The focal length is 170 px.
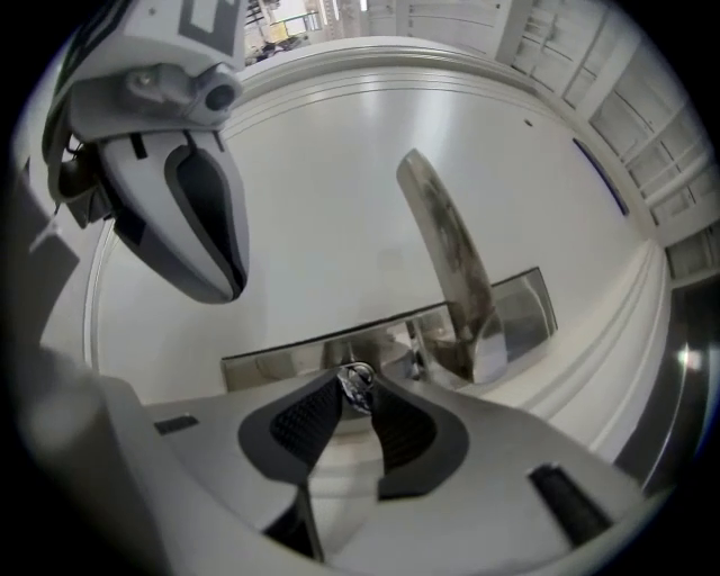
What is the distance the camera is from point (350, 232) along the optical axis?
6.20 inches

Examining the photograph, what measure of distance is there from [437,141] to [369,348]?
0.274 meters

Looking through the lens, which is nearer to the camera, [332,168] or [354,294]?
[354,294]

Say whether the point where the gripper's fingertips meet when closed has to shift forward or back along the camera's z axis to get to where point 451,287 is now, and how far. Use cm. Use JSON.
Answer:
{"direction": "back", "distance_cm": 2.9}

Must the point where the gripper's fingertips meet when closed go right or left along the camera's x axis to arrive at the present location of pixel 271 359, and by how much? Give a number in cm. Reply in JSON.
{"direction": "left", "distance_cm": 6.9}

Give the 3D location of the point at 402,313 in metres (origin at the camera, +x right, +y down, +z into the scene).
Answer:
(0.035, 0.023, 0.136)

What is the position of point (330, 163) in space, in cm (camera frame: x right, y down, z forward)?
(-3.7, -15.3, 18.2)

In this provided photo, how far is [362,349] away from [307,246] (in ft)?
0.351

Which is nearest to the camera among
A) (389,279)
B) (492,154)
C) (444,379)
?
(444,379)

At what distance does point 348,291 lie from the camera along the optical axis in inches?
5.69

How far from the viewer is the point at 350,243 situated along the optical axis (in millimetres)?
155

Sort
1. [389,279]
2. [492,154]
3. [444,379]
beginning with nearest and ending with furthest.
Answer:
[444,379] → [389,279] → [492,154]

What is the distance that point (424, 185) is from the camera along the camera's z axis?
8.1 centimetres

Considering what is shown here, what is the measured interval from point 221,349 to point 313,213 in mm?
176

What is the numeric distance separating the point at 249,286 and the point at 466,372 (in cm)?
19.2

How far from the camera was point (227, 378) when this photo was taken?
13.3 cm

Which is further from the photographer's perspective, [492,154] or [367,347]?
[492,154]

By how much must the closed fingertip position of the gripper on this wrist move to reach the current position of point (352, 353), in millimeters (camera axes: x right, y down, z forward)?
(2, -1, 17)

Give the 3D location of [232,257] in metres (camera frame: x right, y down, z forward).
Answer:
(-0.073, -0.017, 0.083)

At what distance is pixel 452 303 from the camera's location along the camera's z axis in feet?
0.257

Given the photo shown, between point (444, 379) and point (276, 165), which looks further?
point (276, 165)

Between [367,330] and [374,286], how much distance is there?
38 millimetres

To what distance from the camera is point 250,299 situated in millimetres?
152

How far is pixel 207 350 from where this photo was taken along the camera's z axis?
144 millimetres

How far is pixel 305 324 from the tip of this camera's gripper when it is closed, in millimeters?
57

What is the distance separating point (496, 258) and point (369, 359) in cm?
15.3

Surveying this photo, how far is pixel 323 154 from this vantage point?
0.187m
